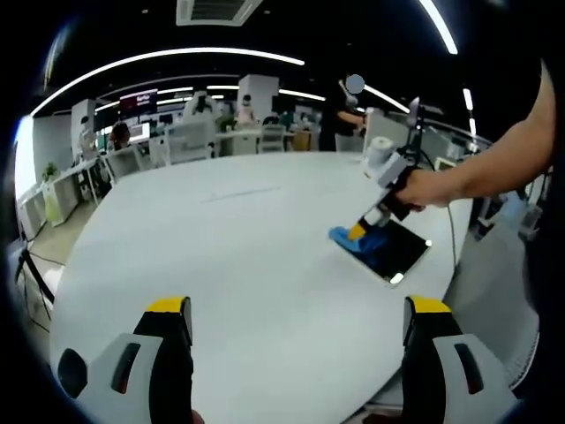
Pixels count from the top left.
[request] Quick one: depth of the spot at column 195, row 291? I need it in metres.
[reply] 0.243
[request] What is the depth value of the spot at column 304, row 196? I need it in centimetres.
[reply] 60.0
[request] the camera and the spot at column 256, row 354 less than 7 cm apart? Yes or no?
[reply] no
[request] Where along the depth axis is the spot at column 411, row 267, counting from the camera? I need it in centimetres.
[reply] 31.7
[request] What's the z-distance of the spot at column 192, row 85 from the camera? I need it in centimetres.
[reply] 399.2
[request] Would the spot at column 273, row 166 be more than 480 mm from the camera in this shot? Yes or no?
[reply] yes
